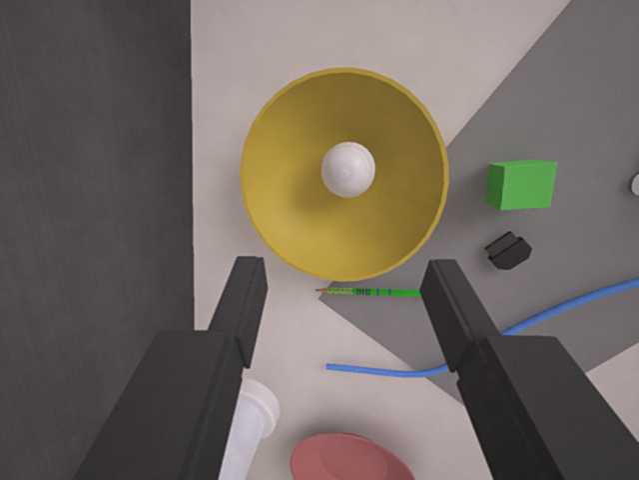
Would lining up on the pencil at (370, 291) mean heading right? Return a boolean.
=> True
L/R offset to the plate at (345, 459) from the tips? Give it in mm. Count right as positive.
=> 25
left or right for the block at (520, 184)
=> right
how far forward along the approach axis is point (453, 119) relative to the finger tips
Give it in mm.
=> 145
